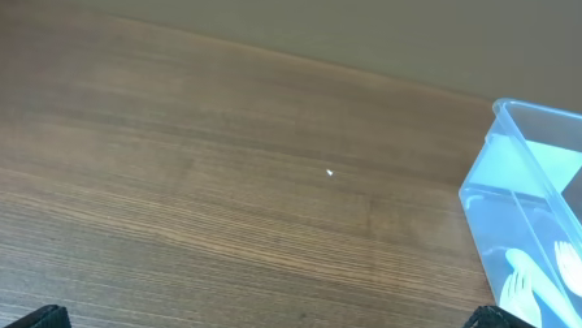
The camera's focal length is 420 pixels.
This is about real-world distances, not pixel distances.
### distance pixel <86, 264> and pixel <4, 290>
Best guess: 4.8 cm.

### How far from the camera would you say pixel <368, 44> is?
About 59.6 cm from the camera.

### Estimate depth: pixel <4, 290>.
Around 24.5 cm.

### is pixel <86, 264> behind pixel <383, 250> depth-wise
no

